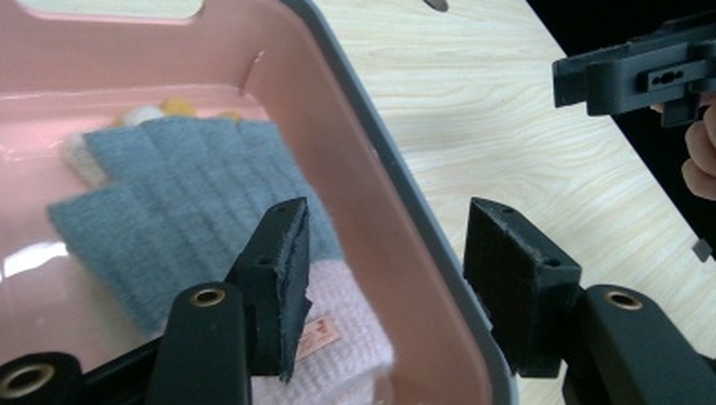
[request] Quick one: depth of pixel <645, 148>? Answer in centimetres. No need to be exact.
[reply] 60
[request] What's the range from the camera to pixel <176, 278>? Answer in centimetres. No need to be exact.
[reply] 14
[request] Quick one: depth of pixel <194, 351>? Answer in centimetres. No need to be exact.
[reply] 5
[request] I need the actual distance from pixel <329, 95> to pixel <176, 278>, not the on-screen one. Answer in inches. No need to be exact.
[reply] 5
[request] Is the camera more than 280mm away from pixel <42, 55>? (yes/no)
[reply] No.
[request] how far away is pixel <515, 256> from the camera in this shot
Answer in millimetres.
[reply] 79
